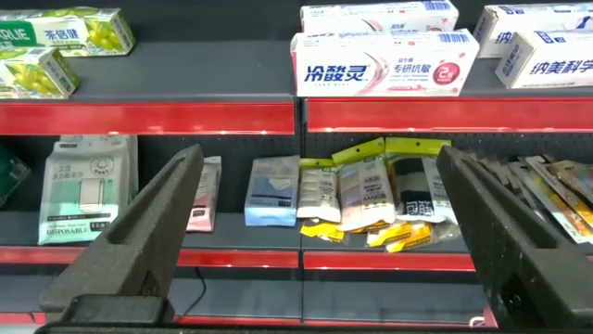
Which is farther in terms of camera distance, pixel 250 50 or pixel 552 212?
pixel 552 212

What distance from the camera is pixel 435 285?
0.982 m

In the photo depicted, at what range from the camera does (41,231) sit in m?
0.688

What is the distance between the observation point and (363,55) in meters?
0.313

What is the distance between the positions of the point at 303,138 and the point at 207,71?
42.2cm

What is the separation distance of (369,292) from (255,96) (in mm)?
841

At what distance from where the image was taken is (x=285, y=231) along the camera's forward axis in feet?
2.343

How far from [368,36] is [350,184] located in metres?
0.456

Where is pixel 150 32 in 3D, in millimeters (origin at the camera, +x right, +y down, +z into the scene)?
(-231, -216, 486)

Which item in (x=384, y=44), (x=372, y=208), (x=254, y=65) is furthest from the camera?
(x=372, y=208)

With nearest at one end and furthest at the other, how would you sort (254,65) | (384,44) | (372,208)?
(384,44) → (254,65) → (372,208)

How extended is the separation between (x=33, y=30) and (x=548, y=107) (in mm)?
660

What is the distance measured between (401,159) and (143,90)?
573 millimetres

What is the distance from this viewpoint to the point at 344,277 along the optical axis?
100.3 centimetres

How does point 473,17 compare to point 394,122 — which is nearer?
point 394,122

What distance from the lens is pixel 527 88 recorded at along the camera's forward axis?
35.9 centimetres

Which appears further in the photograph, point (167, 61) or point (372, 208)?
point (372, 208)

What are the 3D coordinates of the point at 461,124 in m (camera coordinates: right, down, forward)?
(0.198, -0.051, 0.364)

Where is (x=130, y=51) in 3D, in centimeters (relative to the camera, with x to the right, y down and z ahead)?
(-24.1, -17.0, 44.5)

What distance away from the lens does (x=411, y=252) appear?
678mm

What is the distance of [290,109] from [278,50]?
129 millimetres

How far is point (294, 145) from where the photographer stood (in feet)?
2.647

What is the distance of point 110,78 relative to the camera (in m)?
0.395
